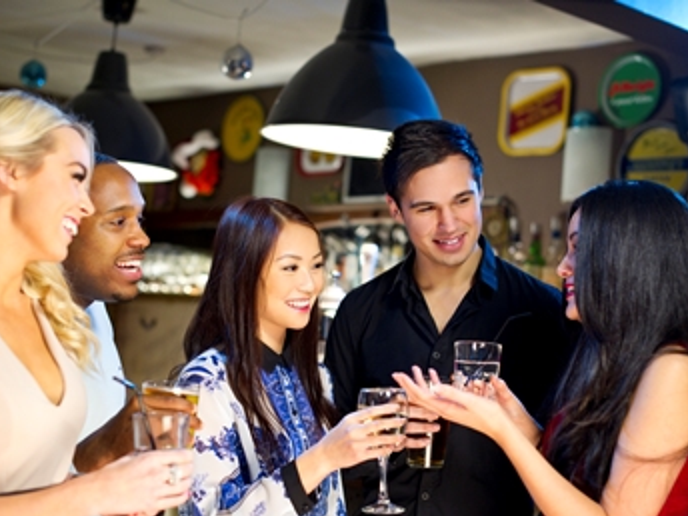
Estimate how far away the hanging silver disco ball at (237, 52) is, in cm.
591.0
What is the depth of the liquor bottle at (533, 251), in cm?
684.4
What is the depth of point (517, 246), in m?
7.01
